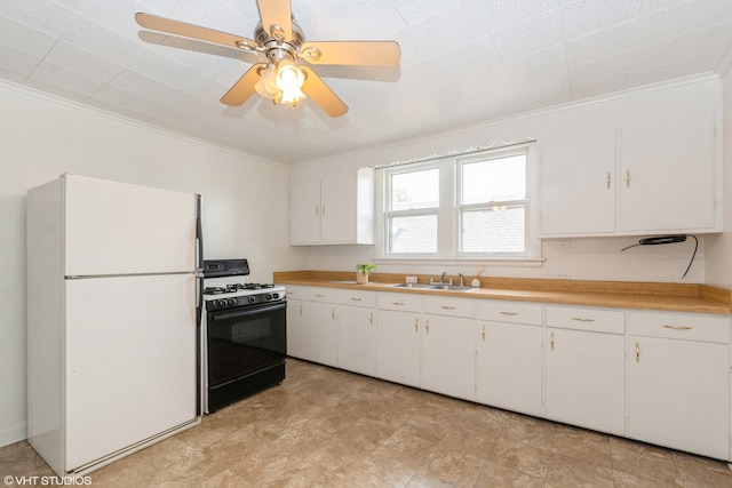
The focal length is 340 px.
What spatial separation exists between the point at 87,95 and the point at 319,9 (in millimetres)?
2056

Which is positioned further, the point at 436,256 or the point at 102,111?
the point at 436,256

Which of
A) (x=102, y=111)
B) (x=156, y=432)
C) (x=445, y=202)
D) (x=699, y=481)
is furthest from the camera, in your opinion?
(x=445, y=202)

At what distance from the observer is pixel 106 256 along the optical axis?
2.06 meters

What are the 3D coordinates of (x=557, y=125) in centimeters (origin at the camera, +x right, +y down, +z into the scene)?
(156, -97, 277)

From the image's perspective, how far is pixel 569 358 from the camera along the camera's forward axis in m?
2.42

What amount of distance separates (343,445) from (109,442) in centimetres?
142

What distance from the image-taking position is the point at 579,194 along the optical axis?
266 cm

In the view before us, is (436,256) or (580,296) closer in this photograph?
(580,296)

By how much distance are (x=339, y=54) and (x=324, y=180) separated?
107 inches

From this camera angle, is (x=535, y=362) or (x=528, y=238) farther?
(x=528, y=238)

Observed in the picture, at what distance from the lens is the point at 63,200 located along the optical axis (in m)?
1.91

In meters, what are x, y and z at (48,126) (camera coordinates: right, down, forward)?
(-2.37, -0.88, 2.54)

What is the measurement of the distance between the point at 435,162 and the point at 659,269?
215 cm

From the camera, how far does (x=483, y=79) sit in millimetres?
2326

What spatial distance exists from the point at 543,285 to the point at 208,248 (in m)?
3.28

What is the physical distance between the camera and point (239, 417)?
262 centimetres

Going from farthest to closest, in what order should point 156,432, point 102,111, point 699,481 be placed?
point 102,111, point 156,432, point 699,481

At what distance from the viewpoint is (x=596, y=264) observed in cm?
281

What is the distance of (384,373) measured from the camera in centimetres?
329

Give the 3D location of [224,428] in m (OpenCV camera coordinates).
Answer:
(-1.02, 1.33, 2.47)

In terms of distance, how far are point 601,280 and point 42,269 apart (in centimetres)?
400

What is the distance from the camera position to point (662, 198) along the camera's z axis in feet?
7.79
